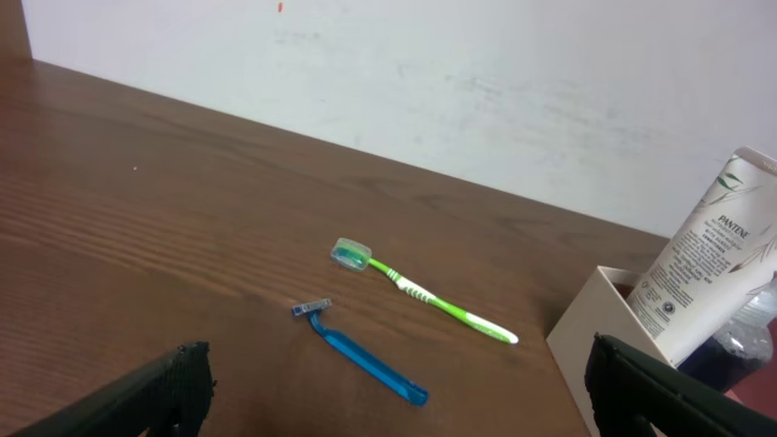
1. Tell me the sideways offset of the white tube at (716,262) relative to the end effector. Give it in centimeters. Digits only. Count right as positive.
19.8
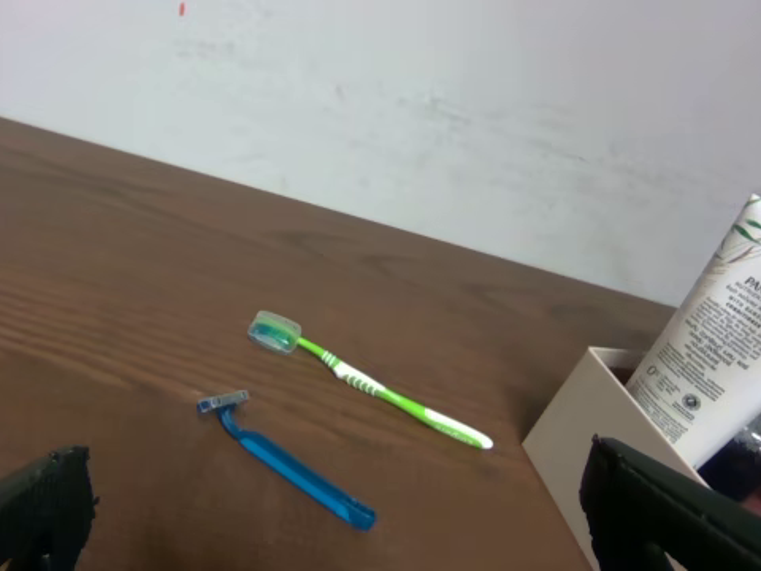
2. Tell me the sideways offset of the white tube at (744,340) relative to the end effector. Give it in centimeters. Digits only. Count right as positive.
19.7
